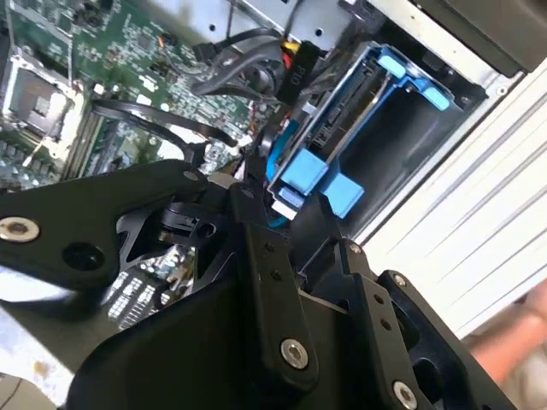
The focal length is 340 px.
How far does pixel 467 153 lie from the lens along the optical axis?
35.5 centimetres

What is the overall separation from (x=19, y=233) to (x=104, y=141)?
33.6 centimetres

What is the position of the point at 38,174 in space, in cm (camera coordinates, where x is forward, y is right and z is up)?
(40.1, -28.0, 3.5)

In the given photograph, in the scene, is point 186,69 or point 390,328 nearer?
point 390,328

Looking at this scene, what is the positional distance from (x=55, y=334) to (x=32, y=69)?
0.389 metres

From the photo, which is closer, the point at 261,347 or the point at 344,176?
the point at 261,347

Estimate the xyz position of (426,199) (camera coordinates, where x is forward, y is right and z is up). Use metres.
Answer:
(0.384, 0.175, 0.006)

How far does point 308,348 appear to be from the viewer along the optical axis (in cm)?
6.6

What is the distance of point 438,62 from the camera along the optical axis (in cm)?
17.9

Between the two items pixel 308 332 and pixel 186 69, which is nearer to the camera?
pixel 308 332

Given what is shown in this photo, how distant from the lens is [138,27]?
12.70 inches

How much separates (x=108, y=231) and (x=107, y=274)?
0.012 metres

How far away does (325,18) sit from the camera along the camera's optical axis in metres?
0.233

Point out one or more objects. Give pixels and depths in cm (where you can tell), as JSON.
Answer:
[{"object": "blue wire", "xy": [272, 163]}, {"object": "disk", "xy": [344, 115], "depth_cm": 21.0}]

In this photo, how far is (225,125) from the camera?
13.90 inches

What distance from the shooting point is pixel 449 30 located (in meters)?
0.167

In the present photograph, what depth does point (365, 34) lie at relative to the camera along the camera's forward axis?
0.216 meters

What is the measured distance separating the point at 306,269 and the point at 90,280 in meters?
0.080
